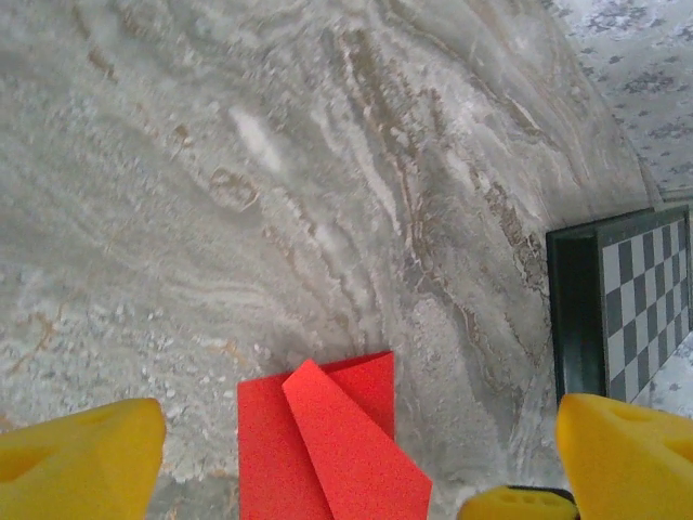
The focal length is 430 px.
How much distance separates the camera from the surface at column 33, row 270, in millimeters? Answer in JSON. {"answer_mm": 136}
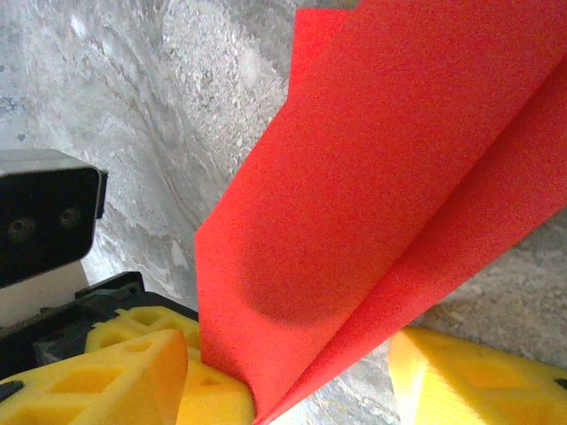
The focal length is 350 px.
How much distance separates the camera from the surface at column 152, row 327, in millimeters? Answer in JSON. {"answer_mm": 135}
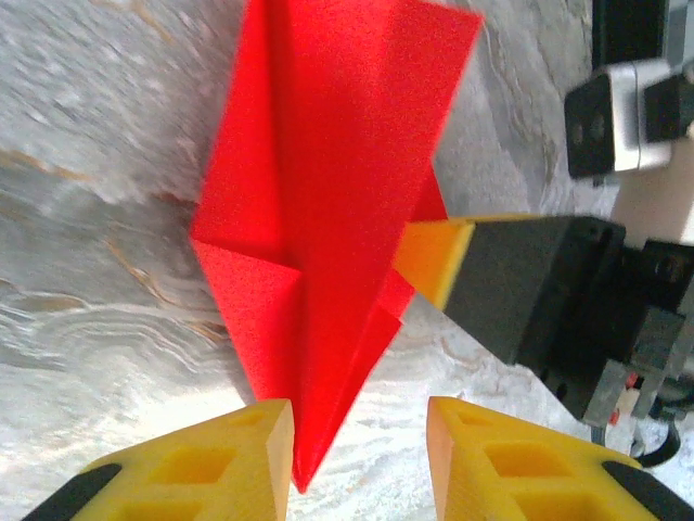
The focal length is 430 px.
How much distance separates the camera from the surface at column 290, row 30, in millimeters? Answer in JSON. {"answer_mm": 126}
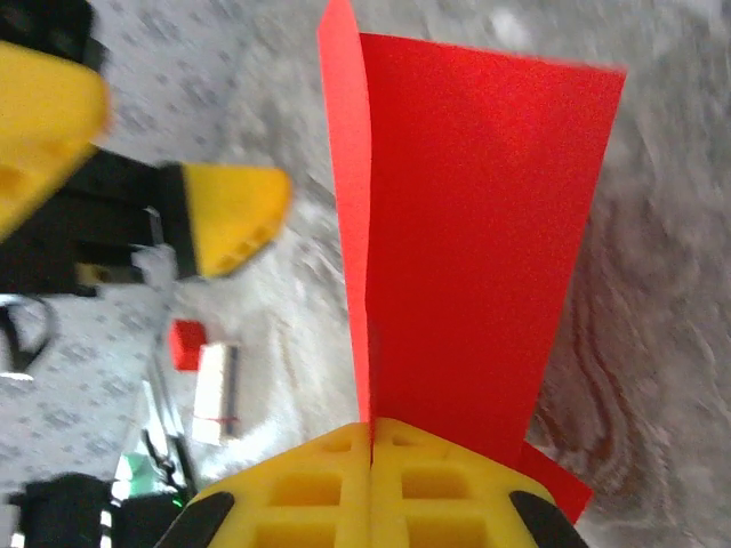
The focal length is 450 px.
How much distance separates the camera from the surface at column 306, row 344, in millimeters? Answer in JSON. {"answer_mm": 331}
